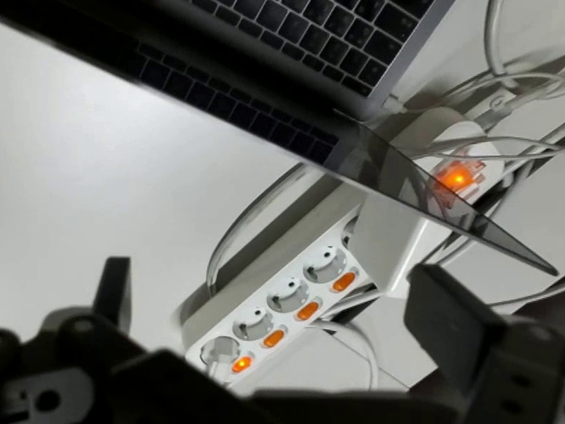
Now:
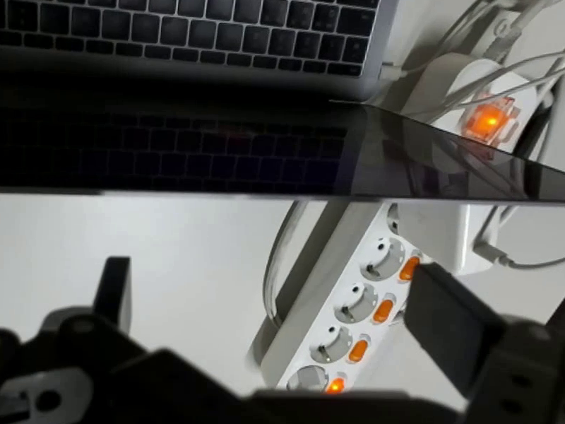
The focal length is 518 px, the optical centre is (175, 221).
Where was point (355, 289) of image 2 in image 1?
[291, 284]
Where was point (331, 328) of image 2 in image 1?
[258, 311]
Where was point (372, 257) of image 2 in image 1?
[316, 261]
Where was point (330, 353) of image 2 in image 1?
[249, 333]
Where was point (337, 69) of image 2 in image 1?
[351, 83]
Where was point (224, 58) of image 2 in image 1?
[259, 33]
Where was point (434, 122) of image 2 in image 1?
[415, 160]
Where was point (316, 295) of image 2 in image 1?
[255, 278]
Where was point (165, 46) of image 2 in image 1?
[213, 0]
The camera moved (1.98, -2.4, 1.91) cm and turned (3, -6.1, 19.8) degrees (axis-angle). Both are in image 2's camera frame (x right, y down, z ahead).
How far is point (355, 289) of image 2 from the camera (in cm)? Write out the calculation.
In image 1: (291, 284)
Lens distortion: small
Without the rotation = (291, 284) rotated by (-3, 6.1, -19.8) degrees = (370, 259)
Shift in y = 259 − 289 = -30 px
Pixels from centre = 259 − 221 = 38 px
Depth = (focal length × move down − pixels from centre × move ahead) ÷ shift = (518 × (-2.4) − 38 × 1.91) ÷ (-30) = (-1243.2 − 72.58) ÷ (-30) = -1315.78 ÷ (-30) = 43.9 cm
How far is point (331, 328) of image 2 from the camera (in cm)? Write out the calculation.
In image 1: (258, 311)
Lens distortion: small
Without the rotation = (258, 311) rotated by (-3, 6.1, -19.8) degrees = (347, 297)
Shift in y = 297 − 328 = -31 px
Pixels from centre = 297 − 221 = 76 px
Depth = (focal length × move down − pixels from centre × move ahead) ÷ shift = (518 × (-2.4) − 76 × 1.91) ÷ (-31) = (-1243.2 − 145.16) ÷ (-31) = -1388.36 ÷ (-31) = 44.8 cm
